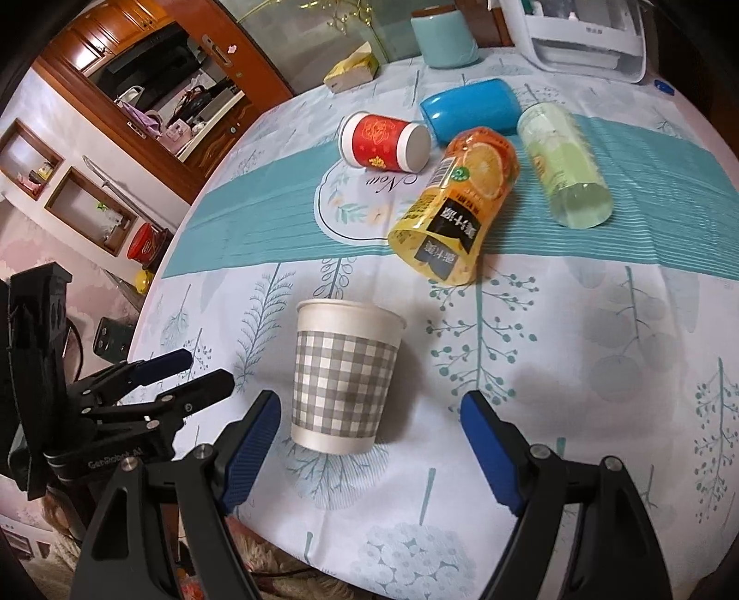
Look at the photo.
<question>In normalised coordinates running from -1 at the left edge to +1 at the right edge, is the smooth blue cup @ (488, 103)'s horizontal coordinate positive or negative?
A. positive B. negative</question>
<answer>A. positive</answer>
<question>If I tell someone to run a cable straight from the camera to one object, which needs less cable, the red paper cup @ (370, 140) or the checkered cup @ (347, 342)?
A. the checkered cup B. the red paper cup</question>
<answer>A. the checkered cup</answer>
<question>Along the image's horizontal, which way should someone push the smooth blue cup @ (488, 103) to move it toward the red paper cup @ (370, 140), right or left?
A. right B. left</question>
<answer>B. left</answer>
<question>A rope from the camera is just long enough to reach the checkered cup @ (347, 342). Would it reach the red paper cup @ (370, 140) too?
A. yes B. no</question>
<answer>B. no</answer>
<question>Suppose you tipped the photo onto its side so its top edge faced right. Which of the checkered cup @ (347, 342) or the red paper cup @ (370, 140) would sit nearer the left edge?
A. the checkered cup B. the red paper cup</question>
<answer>A. the checkered cup</answer>
